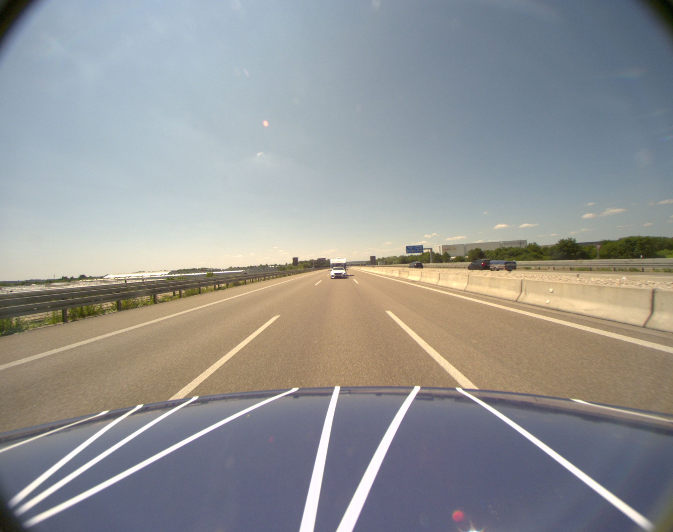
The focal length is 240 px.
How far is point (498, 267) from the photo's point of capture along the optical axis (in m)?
28.1

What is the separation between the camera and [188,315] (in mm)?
8673

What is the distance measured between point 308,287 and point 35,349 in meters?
13.6

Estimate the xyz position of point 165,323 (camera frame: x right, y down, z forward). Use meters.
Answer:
(-5.54, 1.77, 7.59)

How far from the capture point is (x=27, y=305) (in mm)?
7246

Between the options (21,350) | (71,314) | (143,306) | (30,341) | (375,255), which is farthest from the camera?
(375,255)

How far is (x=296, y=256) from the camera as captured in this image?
56.0 m

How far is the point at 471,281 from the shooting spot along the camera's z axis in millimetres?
11601

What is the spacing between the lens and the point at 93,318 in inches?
344

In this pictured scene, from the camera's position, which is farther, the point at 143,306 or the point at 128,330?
the point at 143,306

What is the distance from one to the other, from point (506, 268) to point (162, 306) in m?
31.8

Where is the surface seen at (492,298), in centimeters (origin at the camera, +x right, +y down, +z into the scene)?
(640, 122, 976)

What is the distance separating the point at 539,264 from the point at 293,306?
110 ft

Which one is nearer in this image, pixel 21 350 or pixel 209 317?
pixel 21 350

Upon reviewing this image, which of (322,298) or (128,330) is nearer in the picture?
(128,330)

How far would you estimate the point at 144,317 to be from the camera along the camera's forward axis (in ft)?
28.5

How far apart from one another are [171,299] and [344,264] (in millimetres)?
24347

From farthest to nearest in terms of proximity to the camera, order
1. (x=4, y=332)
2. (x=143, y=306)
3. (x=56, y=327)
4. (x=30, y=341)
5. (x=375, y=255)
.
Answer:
(x=375, y=255) → (x=143, y=306) → (x=56, y=327) → (x=4, y=332) → (x=30, y=341)

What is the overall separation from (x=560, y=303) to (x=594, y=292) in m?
0.98

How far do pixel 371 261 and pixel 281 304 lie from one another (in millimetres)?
46455

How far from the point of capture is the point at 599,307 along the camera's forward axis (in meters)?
5.83

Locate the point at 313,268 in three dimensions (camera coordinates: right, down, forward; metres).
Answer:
(-8.01, 0.01, 78.75)

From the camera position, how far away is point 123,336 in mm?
6289
